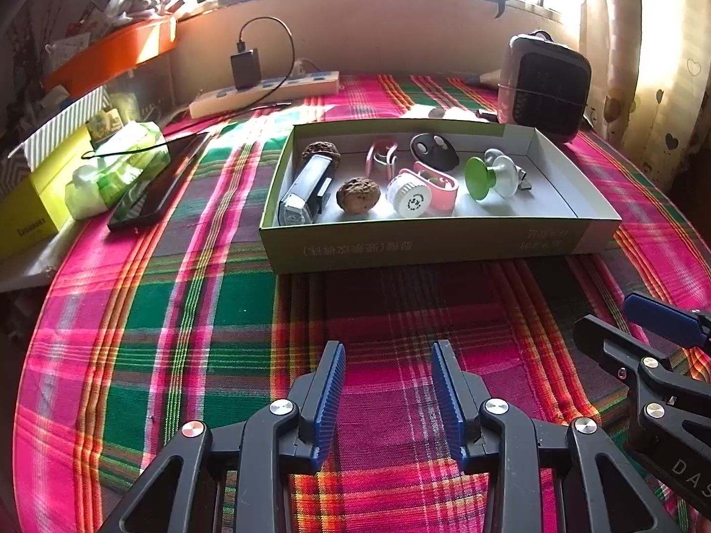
How wide must the gripper open to fit around the white round cap near (407, 194), in cm? Number only.

3.0

Depth estimate for the black oval fob near (432, 150), please. In cm, please. Number only.

23.7

From where this photo was taken, how far away is the pink clip near (443, 185), in cm? Number only.

21.3

